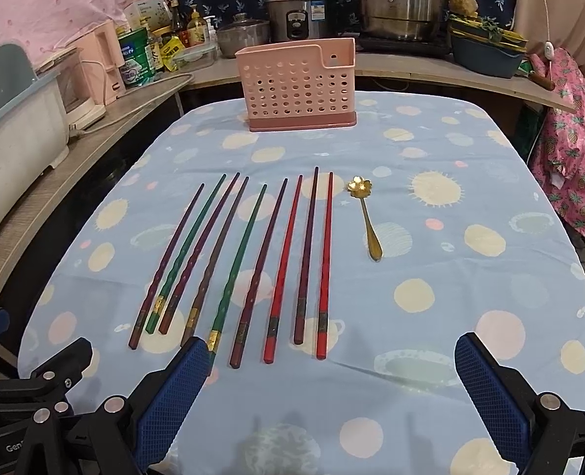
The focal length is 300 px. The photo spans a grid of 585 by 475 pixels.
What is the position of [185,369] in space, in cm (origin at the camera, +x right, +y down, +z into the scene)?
(-3.7, 4.3, 9.1)

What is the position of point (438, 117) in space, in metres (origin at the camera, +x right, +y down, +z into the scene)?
(0.263, -0.229, 0.486)

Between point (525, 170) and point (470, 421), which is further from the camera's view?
point (525, 170)

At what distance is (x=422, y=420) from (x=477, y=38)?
86.0 centimetres

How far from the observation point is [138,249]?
13.46 inches

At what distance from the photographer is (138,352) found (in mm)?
245

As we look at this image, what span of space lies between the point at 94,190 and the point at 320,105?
57.6 centimetres

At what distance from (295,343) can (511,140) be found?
0.972 meters

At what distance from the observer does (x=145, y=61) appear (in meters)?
0.796

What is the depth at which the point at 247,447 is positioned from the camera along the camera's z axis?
0.178 m

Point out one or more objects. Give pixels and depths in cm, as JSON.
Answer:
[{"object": "pink perforated utensil holder", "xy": [299, 85], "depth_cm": 44.2}, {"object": "rice cooker", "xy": [303, 13], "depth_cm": 79.5}, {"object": "small gold spoon", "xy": [368, 216], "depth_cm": 32.0}, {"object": "blue spotted tablecloth", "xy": [429, 342], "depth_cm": 21.1}]

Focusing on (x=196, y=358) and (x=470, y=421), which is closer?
(x=196, y=358)

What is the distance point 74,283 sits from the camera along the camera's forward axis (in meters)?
0.323

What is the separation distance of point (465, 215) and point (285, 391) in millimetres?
262

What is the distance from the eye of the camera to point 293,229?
0.324 meters

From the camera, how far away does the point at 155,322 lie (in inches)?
10.46

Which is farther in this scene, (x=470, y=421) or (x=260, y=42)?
(x=260, y=42)

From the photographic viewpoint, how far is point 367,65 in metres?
0.665
